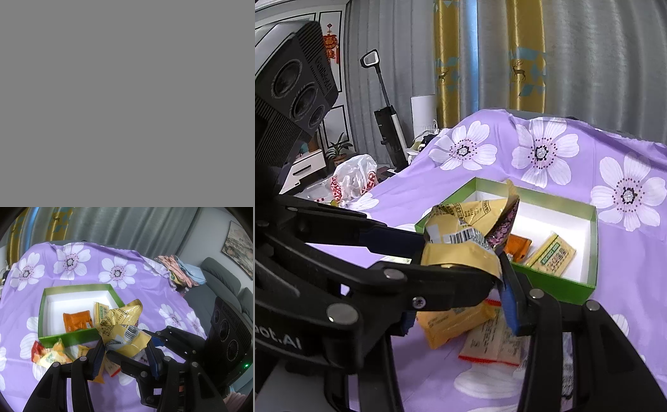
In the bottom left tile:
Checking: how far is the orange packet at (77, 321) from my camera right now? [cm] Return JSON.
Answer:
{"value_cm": 24.0}
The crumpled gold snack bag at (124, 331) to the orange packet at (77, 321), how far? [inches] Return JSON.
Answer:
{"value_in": 7.4}
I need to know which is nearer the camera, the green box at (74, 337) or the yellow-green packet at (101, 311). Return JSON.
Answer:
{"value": "green box"}
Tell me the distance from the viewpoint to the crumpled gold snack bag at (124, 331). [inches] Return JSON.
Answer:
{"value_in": 4.1}
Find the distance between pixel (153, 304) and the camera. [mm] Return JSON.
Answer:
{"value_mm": 515}
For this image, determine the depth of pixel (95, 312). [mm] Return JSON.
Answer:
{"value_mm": 311}
